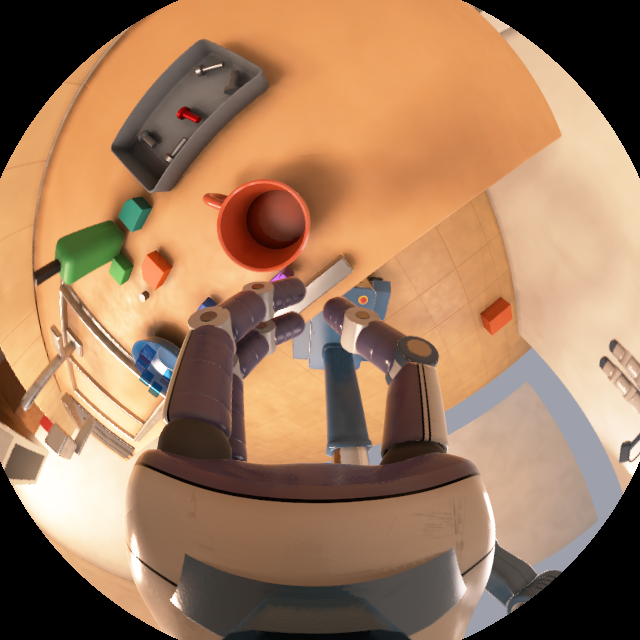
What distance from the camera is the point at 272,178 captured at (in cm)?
21.5

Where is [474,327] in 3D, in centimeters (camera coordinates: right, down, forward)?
(132.9, 6.4, 147.6)

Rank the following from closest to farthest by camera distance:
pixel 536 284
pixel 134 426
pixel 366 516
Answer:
pixel 366 516 < pixel 134 426 < pixel 536 284

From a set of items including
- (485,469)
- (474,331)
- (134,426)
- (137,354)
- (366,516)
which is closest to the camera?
(366,516)

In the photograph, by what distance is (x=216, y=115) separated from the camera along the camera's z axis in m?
0.134

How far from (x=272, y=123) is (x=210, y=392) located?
29.0 centimetres

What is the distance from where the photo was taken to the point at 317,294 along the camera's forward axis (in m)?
0.282

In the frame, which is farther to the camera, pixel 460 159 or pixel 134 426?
pixel 134 426

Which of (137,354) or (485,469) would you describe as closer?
(137,354)

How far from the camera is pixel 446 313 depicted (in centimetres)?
139.8

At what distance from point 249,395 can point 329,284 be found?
1.876 meters

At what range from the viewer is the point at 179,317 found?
31.7 cm

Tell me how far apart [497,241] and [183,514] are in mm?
1796

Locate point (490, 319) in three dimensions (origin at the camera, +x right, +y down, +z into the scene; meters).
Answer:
(1.350, -0.004, 1.289)

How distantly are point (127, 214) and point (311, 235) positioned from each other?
11.29 inches

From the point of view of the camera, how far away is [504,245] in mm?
1088

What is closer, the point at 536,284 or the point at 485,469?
the point at 536,284

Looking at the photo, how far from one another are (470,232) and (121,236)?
1637 millimetres

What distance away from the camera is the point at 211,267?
0.274 meters

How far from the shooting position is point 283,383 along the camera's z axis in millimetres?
1745

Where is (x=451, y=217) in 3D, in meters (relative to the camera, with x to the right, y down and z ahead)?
(0.820, -0.639, 1.029)

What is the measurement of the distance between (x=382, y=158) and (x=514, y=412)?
3.695 metres

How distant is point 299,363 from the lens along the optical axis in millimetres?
1619
